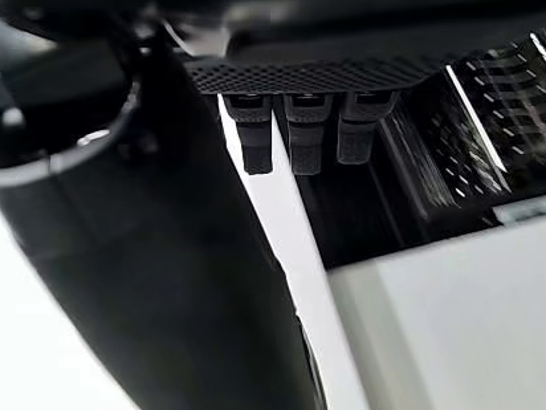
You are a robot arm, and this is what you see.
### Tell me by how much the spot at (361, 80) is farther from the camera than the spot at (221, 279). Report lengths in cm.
~2.5 centimetres

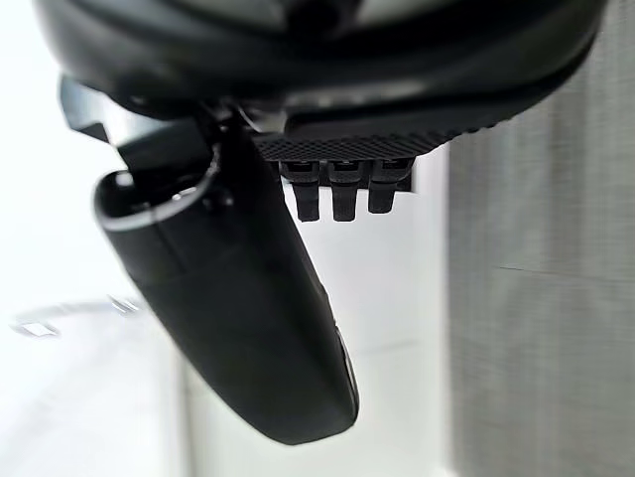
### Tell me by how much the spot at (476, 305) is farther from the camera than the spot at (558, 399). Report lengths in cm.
~16.3 centimetres

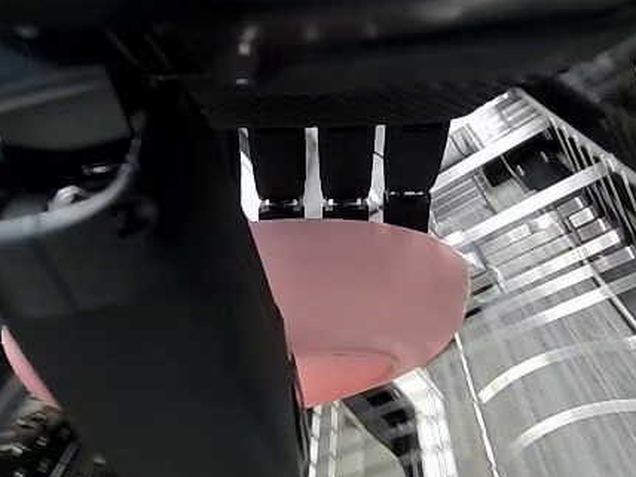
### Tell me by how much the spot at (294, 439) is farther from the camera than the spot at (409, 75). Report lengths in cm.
~2.2 centimetres

